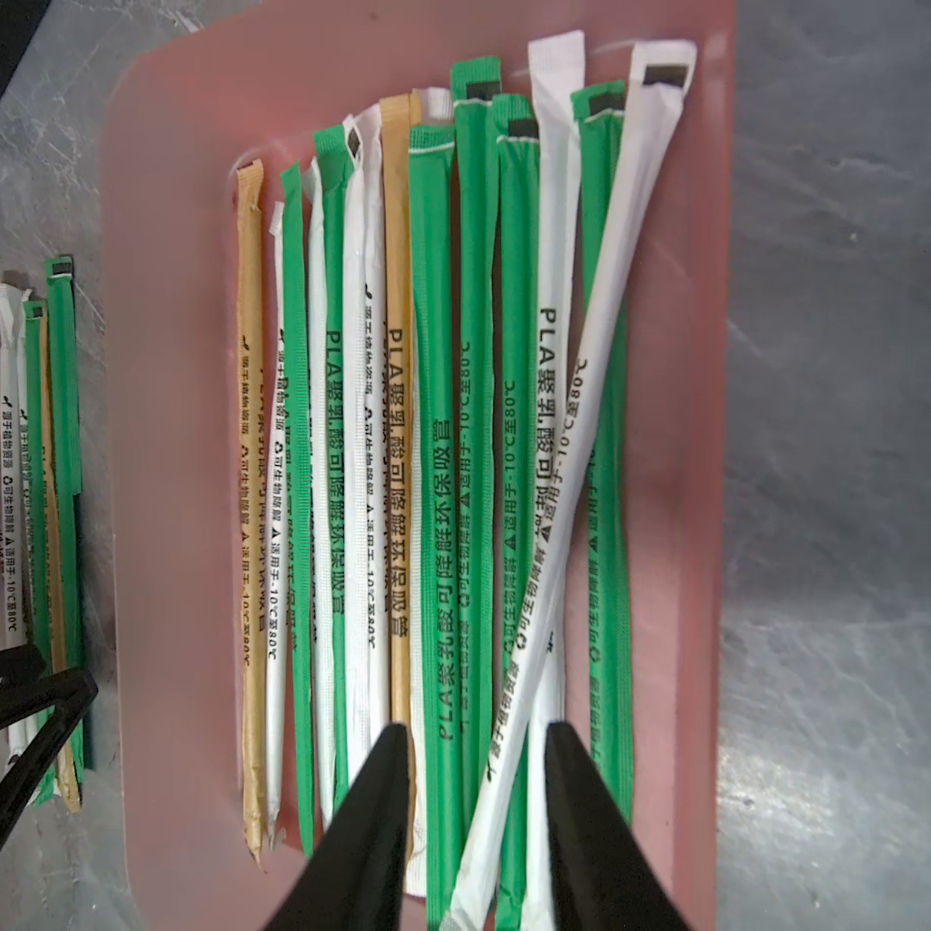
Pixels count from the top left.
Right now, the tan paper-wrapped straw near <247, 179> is 19.7cm from the gripper tips.
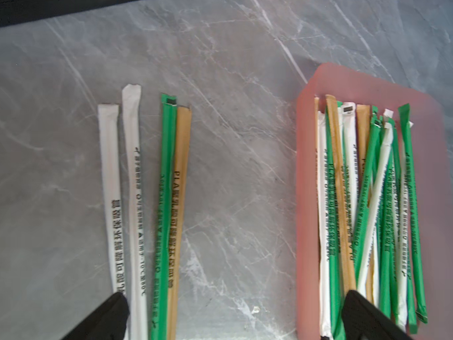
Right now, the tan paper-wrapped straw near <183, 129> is 15.1cm from the gripper tips.
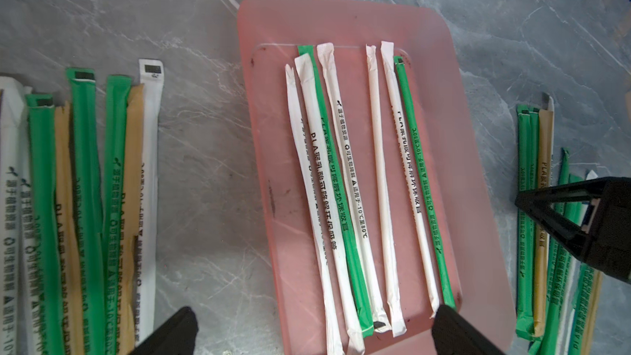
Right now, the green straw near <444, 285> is 17.7cm from the gripper tips.
